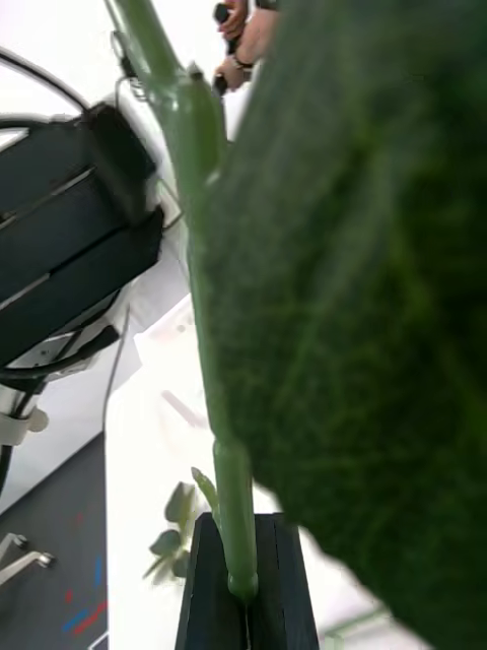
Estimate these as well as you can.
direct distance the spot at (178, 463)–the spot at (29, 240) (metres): 0.54
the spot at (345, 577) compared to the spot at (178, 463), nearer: spot at (345, 577)
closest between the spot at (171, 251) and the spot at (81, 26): spot at (81, 26)
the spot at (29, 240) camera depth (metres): 0.14
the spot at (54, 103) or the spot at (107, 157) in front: spot at (107, 157)
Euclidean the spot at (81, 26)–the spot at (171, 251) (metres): 1.03
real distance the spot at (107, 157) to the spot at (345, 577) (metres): 0.39
